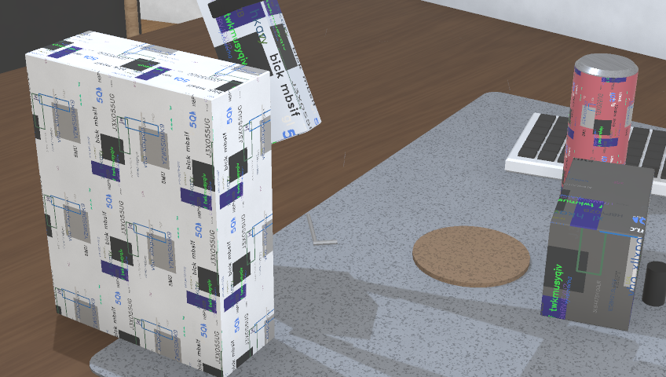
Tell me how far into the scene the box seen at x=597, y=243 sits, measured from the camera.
76.3 centimetres
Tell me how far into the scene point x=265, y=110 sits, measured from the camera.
69.0 centimetres
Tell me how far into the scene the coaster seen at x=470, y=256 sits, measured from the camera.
87.4 centimetres
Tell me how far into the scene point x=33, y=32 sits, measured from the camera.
225.6 centimetres
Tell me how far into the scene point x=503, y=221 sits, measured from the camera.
94.0 centimetres
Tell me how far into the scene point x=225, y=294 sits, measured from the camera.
70.2 centimetres
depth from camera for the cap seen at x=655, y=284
80.7 centimetres
